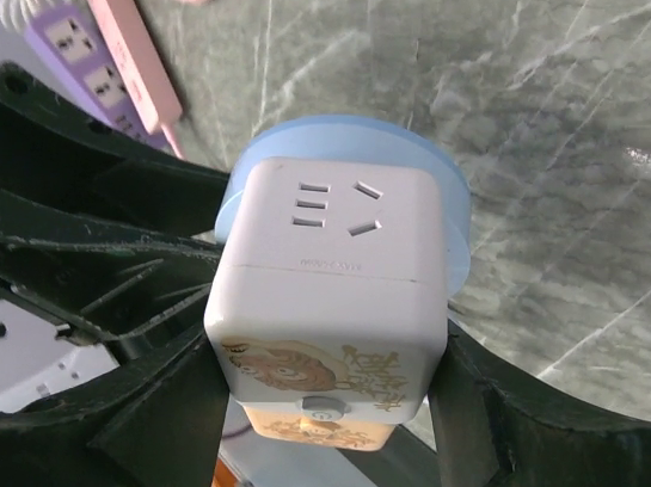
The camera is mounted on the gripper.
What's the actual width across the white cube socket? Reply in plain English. The true width of the white cube socket is 5.4 cm.
